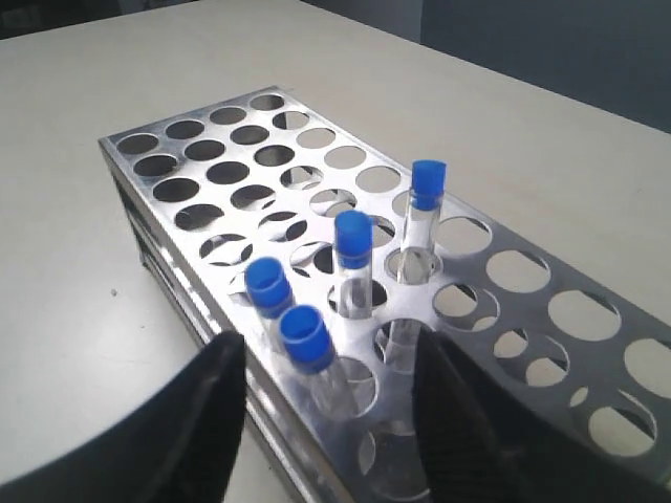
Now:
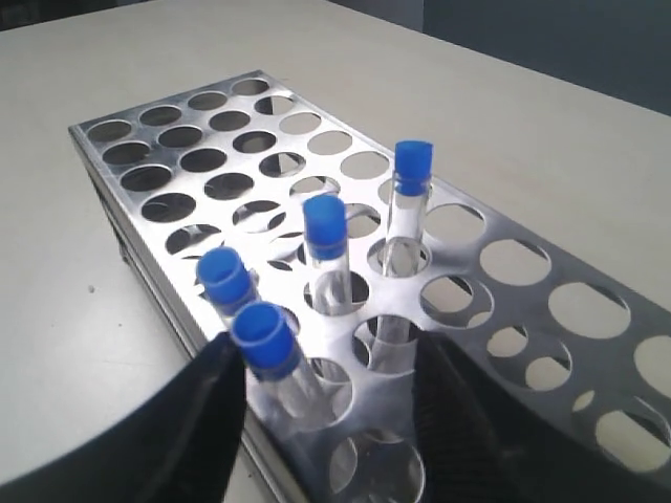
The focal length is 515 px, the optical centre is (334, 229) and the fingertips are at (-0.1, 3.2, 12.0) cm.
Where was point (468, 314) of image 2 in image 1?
[472, 319]
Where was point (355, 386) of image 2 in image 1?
[378, 381]
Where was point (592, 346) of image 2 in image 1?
[587, 347]
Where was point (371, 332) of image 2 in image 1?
[385, 334]
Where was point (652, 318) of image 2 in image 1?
[640, 322]
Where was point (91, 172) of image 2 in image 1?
[122, 183]
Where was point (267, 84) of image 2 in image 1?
[282, 99]
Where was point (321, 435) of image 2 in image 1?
[347, 425]
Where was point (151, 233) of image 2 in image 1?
[185, 241]
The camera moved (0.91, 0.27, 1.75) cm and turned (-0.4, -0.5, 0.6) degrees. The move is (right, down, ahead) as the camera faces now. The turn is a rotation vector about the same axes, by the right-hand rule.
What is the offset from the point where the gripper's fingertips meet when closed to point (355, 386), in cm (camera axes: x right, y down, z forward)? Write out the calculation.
Same point in image 1: (378, 381)
Lens distortion: small
Corrected for the turn = (378, 381) rotated by (0.4, 0.5, -0.6) degrees = (384, 377)
Shift in x = 384 - 355 = 29 px
Pixels from centre = 384 - 334 = 50 px
Depth = (focal length * move right - pixels from centre * move ahead) / shift = (515 * 0.91 - 50 * 1.75) / 29 = (468.65 - 87.5) / 29 = 381.15 / 29 = 13.1 cm
Right of the camera = (x - centre x) * depth / focal length = (355 - 334) * 13.1 / 515 = 0.5 cm
Down from the camera = (y - centre y) * depth / focal length = (386 - 229) * 13.1 / 515 = 4.0 cm
Offset = (right, down, depth) - fingertips = (0.5, 4.0, 13.1) - (-0.1, 3.2, 12.0) = (0.6, 0.8, 1.1) cm
Between the fingers? maybe
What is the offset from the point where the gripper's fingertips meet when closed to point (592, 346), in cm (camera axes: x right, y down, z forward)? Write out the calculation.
Same point in image 1: (587, 347)
Lens distortion: small
Corrected for the turn = (587, 347) rotated by (0.4, 0.5, -0.6) degrees = (593, 341)
Shift in y = 341 - 346 = -5 px, too small to triangulate
Estimated depth ≈ 14.0 cm
Right of the camera = (x - centre x) * depth / focal length = (592 - 334) * 14.0 / 515 = 7.0 cm
Down from the camera = (y - centre y) * depth / focal length = (346 - 229) * 14.0 / 515 = 3.2 cm
Offset = (right, down, depth) - fingertips = (7.0, 3.2, 14.0) - (-0.1, 3.2, 12.0) = (7.1, 0.0, 2.0) cm
Between the fingers? no
